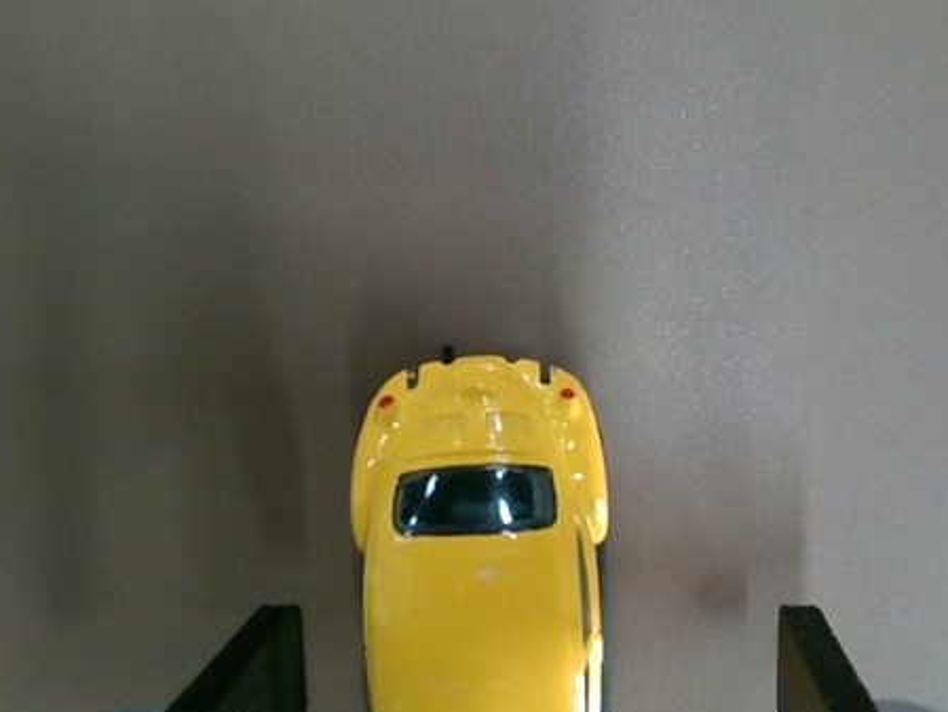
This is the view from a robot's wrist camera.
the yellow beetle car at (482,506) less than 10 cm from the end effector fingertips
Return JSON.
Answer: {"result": true}
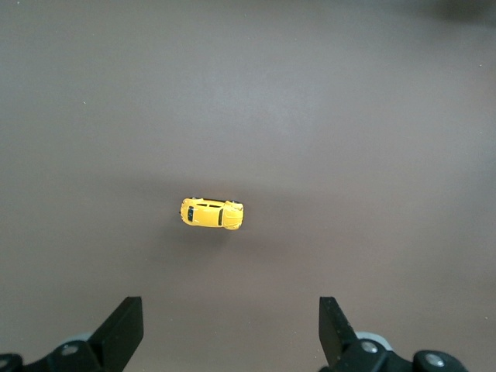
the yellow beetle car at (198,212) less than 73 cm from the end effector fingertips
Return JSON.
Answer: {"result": true}
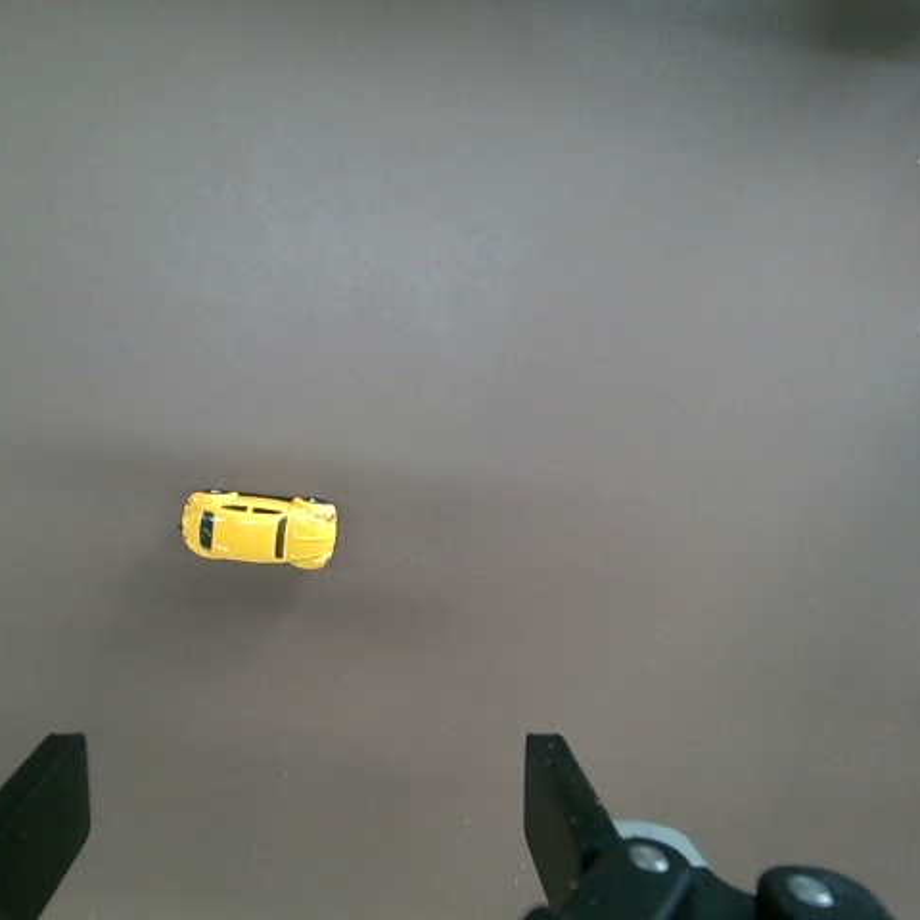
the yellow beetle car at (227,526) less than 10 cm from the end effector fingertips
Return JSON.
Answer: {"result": false}
